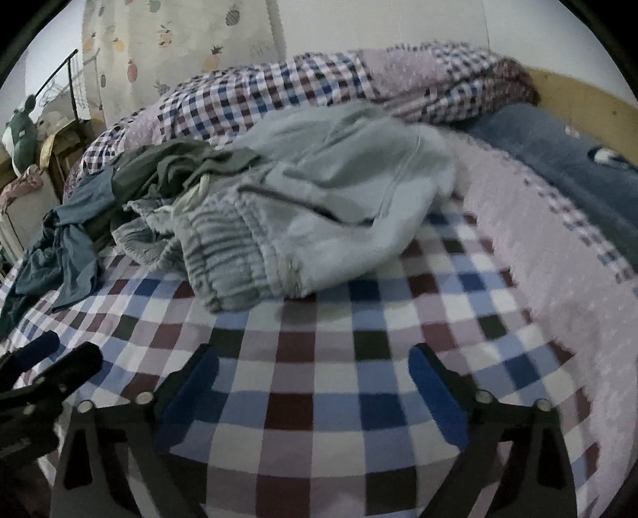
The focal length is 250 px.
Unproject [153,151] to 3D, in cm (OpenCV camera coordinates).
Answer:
(-25.7, -20.0, 29.1)

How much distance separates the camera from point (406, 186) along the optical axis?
231 millimetres

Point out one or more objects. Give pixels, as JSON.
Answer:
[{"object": "grey sweatpants", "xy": [319, 207]}]

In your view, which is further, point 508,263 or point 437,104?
point 437,104

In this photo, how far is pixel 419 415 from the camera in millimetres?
110

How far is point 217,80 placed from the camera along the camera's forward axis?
546 millimetres

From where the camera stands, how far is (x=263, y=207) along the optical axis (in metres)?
0.153

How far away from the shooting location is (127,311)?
0.572 feet

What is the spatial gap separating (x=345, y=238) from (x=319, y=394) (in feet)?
0.309

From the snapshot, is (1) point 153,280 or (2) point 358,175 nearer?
(1) point 153,280

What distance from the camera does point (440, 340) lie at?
0.150 metres

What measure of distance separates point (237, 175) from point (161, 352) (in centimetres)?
22.2

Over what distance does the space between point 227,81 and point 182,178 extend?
51.4cm

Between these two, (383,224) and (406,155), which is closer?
(383,224)

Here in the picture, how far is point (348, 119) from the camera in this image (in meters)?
0.284

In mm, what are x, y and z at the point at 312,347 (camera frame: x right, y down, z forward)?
(-1, 46, 157)

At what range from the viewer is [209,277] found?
0.130 m

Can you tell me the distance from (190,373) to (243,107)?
2.376 ft
